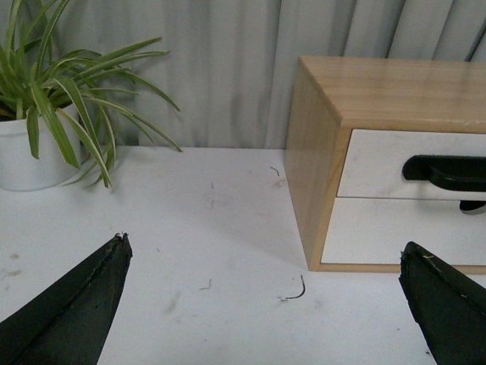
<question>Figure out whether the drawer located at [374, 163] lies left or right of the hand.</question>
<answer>Confirmed: right.</answer>
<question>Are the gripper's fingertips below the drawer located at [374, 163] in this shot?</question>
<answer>Yes.</answer>
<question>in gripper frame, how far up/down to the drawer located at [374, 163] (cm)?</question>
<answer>It's 9.8 centimeters down.</answer>
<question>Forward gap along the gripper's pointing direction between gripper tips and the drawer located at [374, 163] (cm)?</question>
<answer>Close to 22.0 centimeters.</answer>
